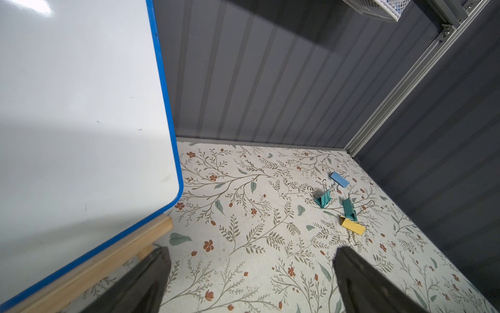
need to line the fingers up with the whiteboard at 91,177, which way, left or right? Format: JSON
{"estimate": "left"}
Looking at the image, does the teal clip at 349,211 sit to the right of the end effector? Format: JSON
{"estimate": true}
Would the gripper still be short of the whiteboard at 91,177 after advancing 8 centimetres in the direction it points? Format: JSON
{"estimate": false}
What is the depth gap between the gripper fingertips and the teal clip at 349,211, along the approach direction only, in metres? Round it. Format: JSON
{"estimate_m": 0.26}
